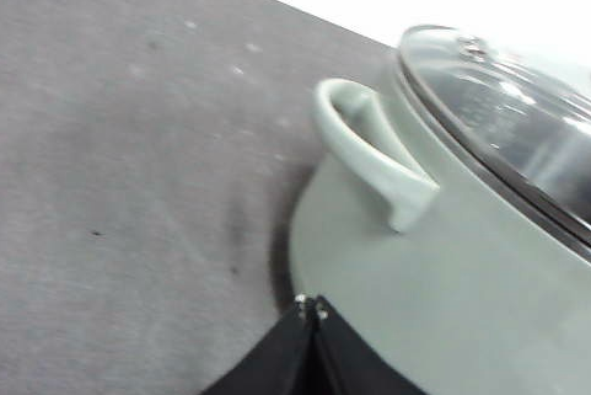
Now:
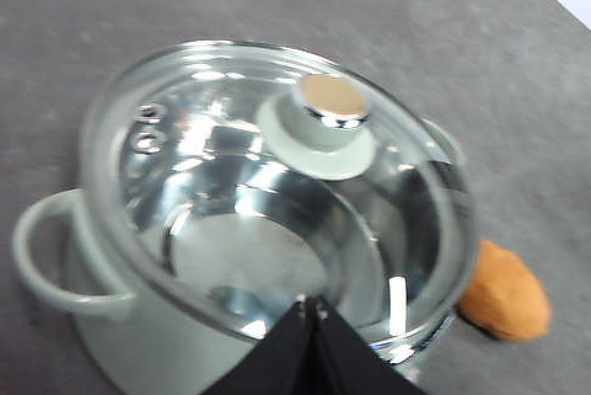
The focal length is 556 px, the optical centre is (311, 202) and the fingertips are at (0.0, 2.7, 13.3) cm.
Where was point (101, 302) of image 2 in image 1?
[405, 174]
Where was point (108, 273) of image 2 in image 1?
[409, 161]
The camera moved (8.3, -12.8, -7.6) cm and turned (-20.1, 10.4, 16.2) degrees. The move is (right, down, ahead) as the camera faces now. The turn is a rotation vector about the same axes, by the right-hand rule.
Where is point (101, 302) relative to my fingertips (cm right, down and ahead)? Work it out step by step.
In image 1: (405, 174)
Lens distortion: small
Corrected for the turn = (405, 174) rotated by (20.1, -10.4, -16.2) degrees = (266, -43)
Parallax in y = -43 - 302 = -345 px
Pixels from centre = -43 - 202 = -245 px
Depth = (focal length * move down - pixels from centre * move ahead) / parallax = (556 * (-12.8) - (-245) * (-7.6)) / (-345) = (-7116.8 - 1862) / (-345) = -8978.8 / (-345) = 26.0 cm
Right of the camera = (x - centre x) * depth / focal length = (101 - 311) * 26.0 / 556 = -9.8 cm
Down from the camera = (y - centre y) * depth / focal length = (302 - 202) * 26.0 / 556 = 4.7 cm
From the fingertips = (right, down, depth) - fingertips = (-9.8, 4.7, 26.0) - (0.0, 2.7, 13.3) = (-9.8, 2.0, 12.7) cm
Between the fingers? no
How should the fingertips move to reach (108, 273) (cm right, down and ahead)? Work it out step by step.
In image 1: (409, 161)
Lens distortion: small
Corrected for the turn = (409, 161) rotated by (20.1, -10.4, -16.2) degrees = (266, -59)
Parallax in y = -59 - 273 = -332 px
Pixels from centre = -59 - 202 = -261 px
Depth = (focal length * move down - pixels from centre * move ahead) / parallax = (556 * (-12.8) - (-261) * (-7.6)) / (-332) = (-7116.8 - 1983.6) / (-332) = -9100.4 / (-332) = 27.4 cm
Right of the camera = (x - centre x) * depth / focal length = (108 - 311) * 27.4 / 556 = -10.0 cm
Down from the camera = (y - centre y) * depth / focal length = (273 - 202) * 27.4 / 556 = 3.5 cm
From the fingertips = (right, down, depth) - fingertips = (-10.0, 3.5, 27.4) - (0.0, 2.7, 13.3) = (-10.0, 0.8, 14.1) cm
Between the fingers? no
